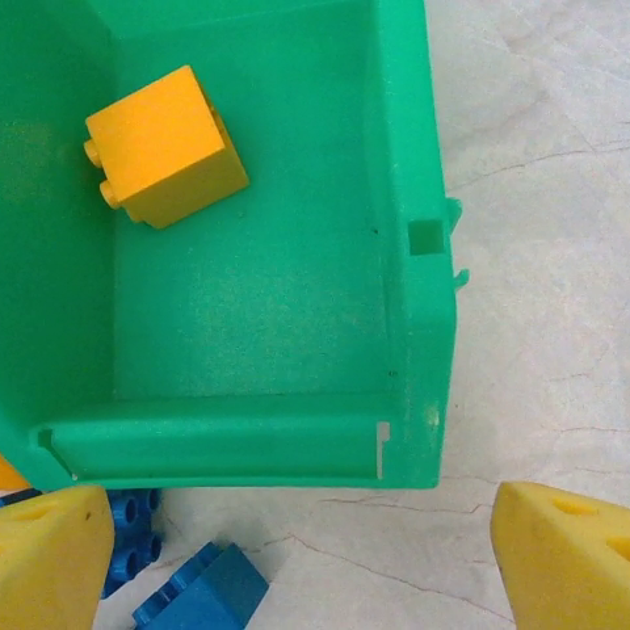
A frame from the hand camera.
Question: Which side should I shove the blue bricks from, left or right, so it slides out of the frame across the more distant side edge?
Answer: left

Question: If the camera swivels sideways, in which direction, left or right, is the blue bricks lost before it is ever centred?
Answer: right

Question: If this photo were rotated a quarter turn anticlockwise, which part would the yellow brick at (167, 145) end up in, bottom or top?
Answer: bottom

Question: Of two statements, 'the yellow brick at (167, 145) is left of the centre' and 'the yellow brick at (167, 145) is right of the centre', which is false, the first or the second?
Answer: the second

